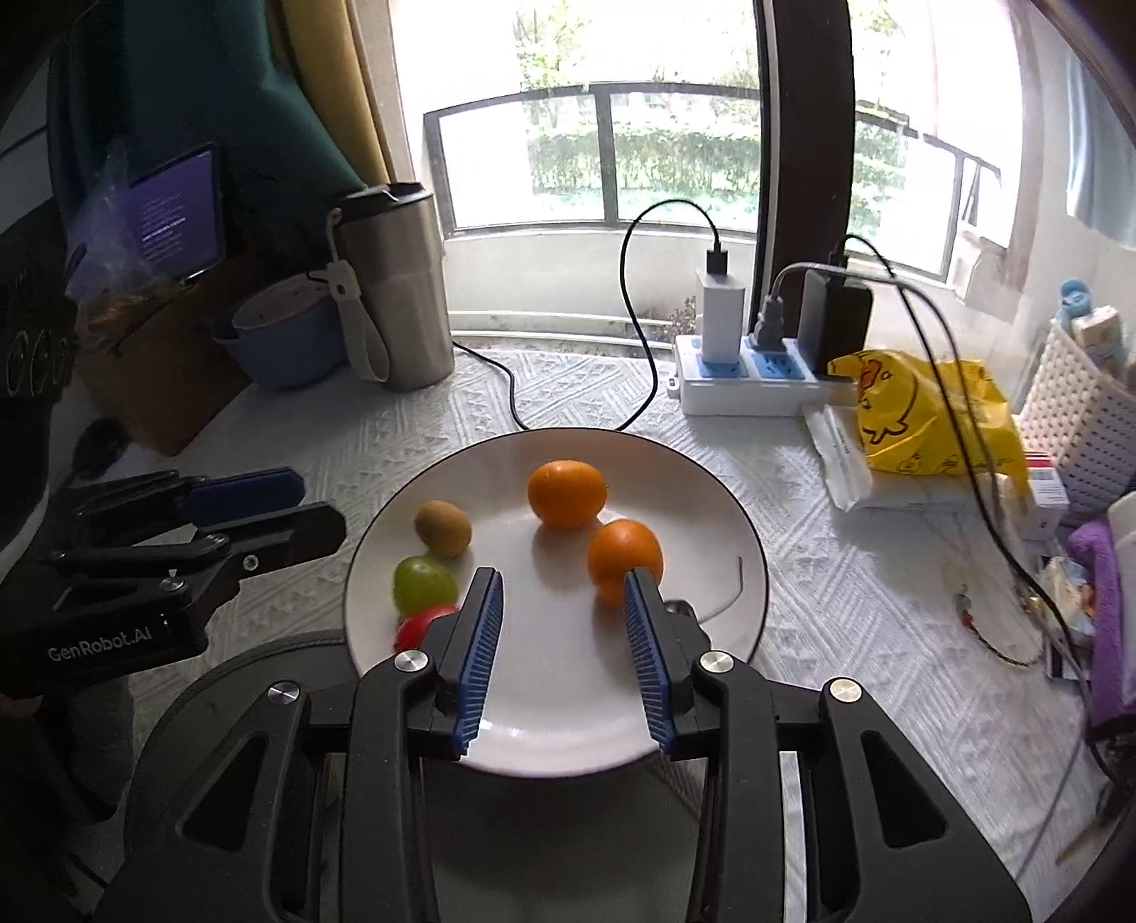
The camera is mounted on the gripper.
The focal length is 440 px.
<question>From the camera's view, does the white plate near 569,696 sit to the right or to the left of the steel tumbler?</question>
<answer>right</answer>
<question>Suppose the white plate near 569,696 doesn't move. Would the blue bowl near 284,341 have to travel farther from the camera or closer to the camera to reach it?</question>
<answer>closer</answer>
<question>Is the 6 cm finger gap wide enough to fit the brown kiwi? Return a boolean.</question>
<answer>true</answer>
